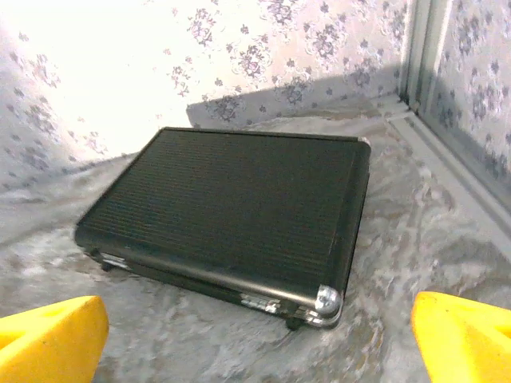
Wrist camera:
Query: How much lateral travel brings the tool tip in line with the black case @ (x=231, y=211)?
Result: Left 2.5 cm
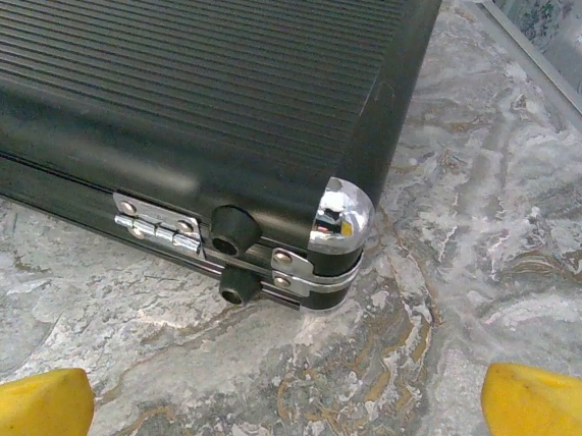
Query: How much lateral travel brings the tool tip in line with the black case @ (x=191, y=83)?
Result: Left 3.3 cm
